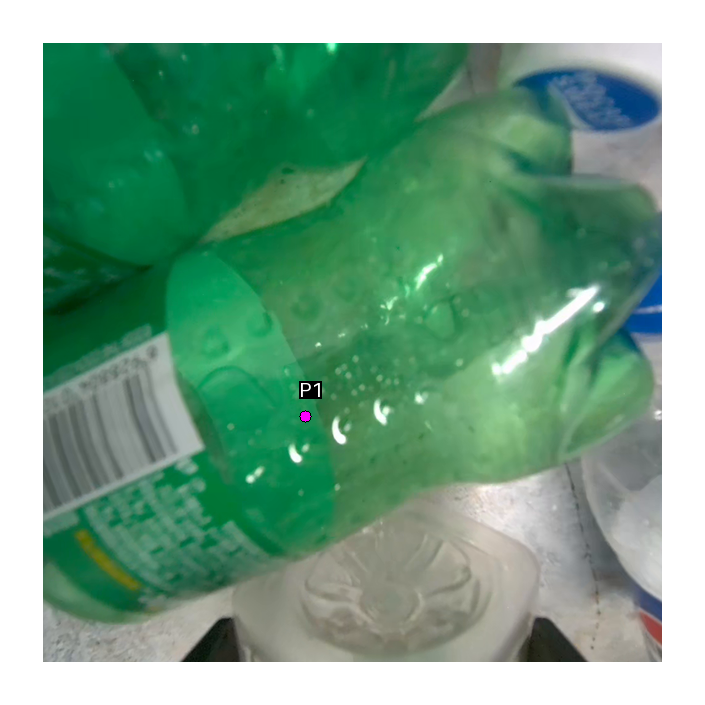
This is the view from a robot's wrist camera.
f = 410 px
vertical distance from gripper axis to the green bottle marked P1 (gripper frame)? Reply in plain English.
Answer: Estimate: 5.9 cm up.
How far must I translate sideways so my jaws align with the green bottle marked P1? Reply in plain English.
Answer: Roughly 1.0 cm left.
